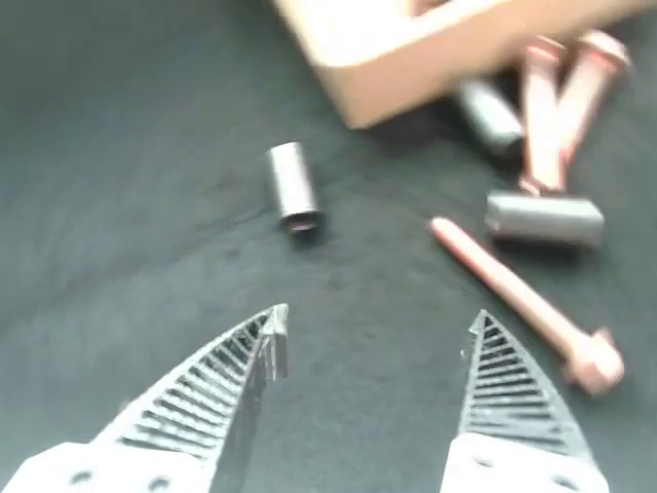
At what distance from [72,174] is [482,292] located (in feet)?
0.647

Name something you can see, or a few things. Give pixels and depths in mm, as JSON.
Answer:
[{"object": "lone sleeve", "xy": [293, 188], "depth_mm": 197}]

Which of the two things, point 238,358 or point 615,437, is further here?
point 615,437

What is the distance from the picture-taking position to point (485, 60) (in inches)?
7.94

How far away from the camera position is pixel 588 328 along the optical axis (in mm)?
164

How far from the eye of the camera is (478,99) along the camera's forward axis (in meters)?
0.194

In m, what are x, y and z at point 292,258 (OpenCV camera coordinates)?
(-0.011, 0.008, 0.193)

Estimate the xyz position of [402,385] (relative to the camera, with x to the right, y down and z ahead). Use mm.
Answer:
(30, 52, 165)

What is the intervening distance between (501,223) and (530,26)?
0.089 meters

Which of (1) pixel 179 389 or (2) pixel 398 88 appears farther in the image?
(2) pixel 398 88

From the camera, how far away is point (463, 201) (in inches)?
7.55

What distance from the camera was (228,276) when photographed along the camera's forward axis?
195mm

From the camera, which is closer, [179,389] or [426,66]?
[179,389]

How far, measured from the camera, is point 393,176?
0.662ft

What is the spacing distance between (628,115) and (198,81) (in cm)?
20.1

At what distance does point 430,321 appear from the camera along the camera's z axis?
17.3cm

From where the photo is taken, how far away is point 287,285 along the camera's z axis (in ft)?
0.618

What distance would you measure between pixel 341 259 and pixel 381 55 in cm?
8.0
